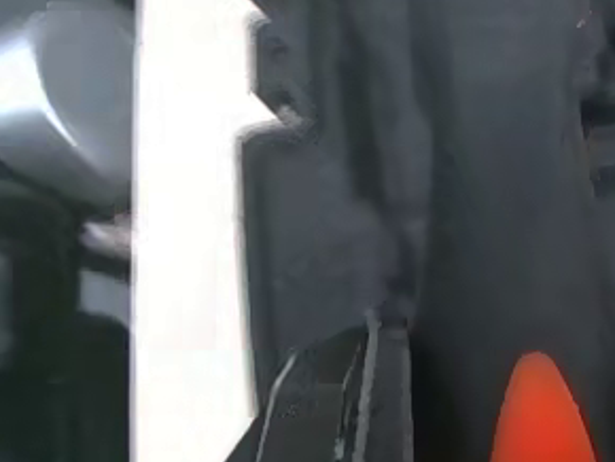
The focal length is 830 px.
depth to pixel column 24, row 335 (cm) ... 33.4
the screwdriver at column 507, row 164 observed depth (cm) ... 8.3
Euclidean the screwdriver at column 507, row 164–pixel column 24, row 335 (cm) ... 28.4
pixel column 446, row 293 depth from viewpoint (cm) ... 8.3
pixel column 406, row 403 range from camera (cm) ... 7.5
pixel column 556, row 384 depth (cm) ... 7.2
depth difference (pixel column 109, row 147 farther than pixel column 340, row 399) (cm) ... 30.5
